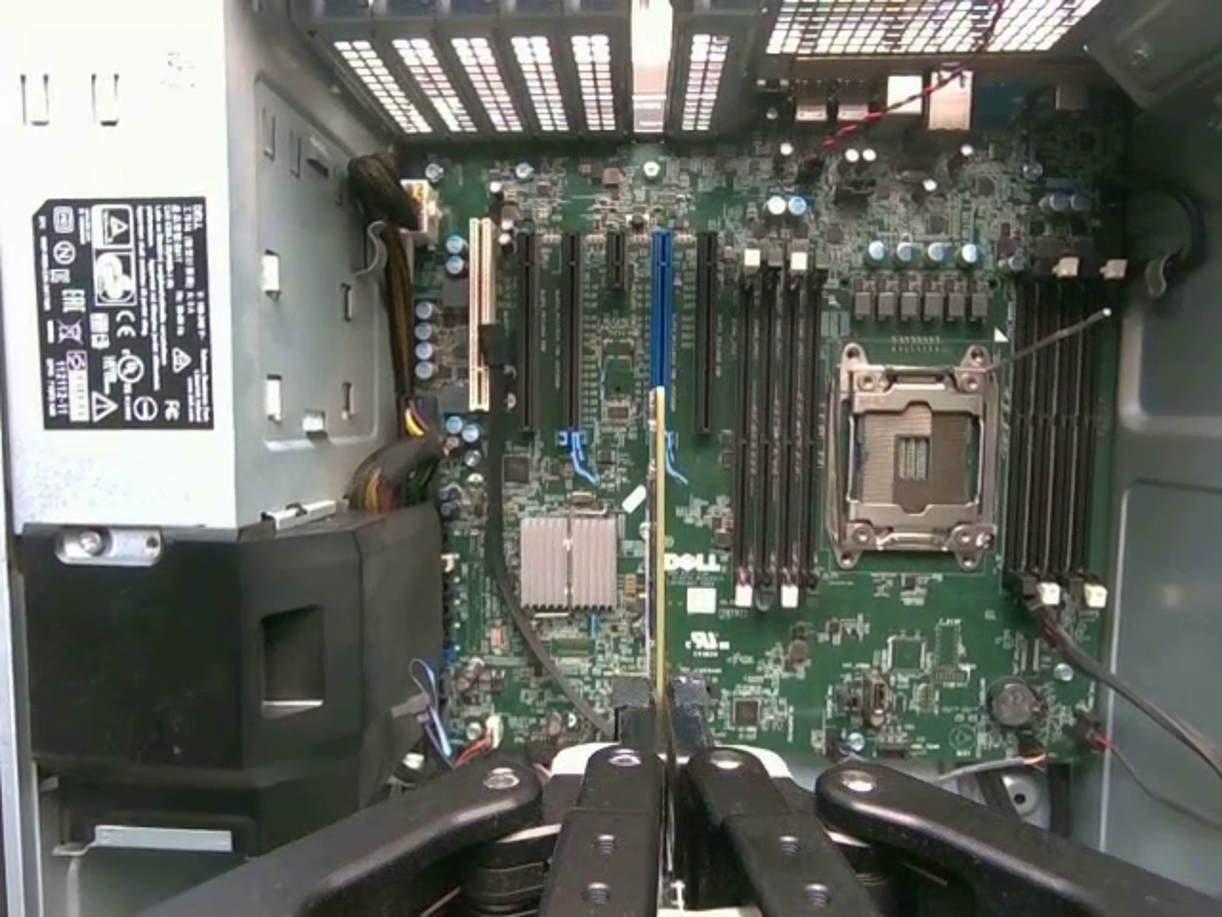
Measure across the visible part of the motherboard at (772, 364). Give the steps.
Real size ~ 29.0 cm
Opposite edges: (765, 132), (784, 751)
Apparent size = sqrt((784 - 765)**2 + (751 - 132)**2) = 619 px
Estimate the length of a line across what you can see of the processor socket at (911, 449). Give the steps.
Real size ~ 8.4 cm
Opposite edges: (910, 550), (913, 366)
Apparent size = sqrt((913 - 910)**2 + (550 - 366)**2) = 184 px
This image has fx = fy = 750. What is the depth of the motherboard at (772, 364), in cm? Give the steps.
Distance = focal length * real size / apparent size = 750 * 29.0 / 619 = 35.1 cm
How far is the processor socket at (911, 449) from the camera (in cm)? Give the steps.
Distance = focal length * real size / apparent size = 750 * 8.4 / 184 = 34.2 cm
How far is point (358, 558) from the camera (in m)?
0.24
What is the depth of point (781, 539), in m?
0.35
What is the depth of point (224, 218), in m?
0.21
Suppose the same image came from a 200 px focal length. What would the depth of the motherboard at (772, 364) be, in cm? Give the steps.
Distance = focal length * real size / apparent size = 200 * 29.0 / 619 = 9.4 cm
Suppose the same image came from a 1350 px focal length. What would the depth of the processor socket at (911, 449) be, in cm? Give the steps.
Distance = focal length * real size / apparent size = 1350 * 8.4 / 184 = 61.6 cm
